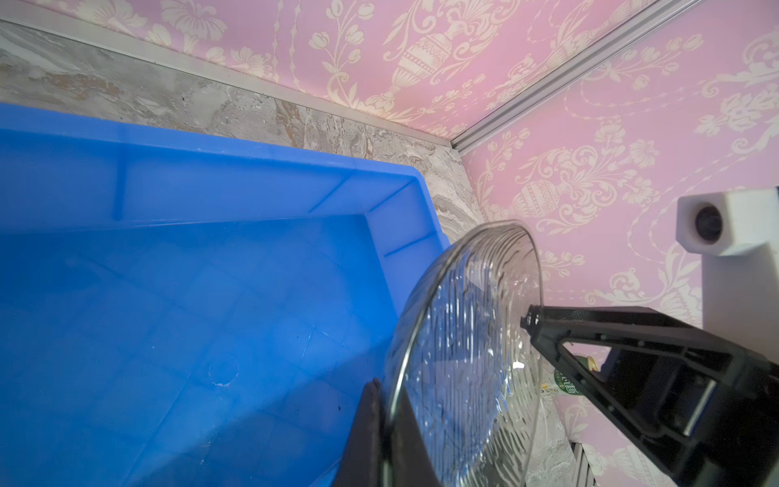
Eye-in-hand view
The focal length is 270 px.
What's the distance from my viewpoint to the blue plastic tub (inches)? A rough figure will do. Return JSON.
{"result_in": 8}
